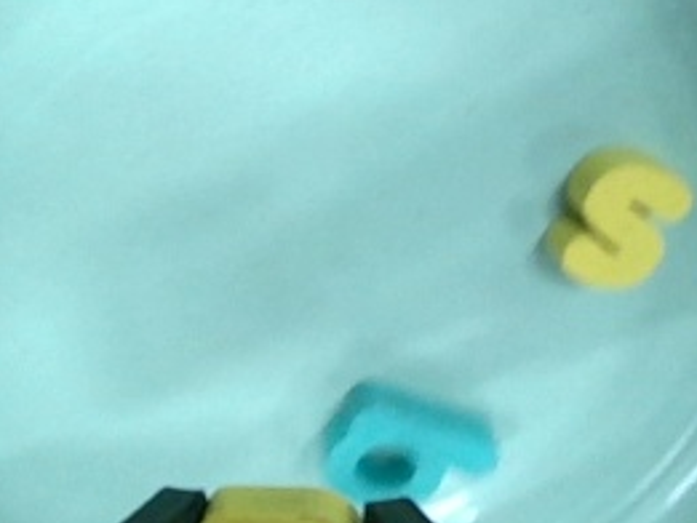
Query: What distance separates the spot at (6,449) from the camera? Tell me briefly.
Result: Roughly 7.8 inches.
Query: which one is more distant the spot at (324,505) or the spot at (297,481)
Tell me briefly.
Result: Looks like the spot at (297,481).
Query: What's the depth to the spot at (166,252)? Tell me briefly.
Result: About 7.1 inches from the camera.
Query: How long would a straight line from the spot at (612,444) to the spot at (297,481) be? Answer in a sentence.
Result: I get 2.5 inches.
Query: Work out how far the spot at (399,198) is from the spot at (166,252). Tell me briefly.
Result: Approximately 1.6 inches.
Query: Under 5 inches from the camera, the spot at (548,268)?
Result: nope
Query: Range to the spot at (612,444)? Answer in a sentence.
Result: The depth is 8.1 inches.
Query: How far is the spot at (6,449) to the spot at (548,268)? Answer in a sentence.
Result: They're about 4.2 inches apart.
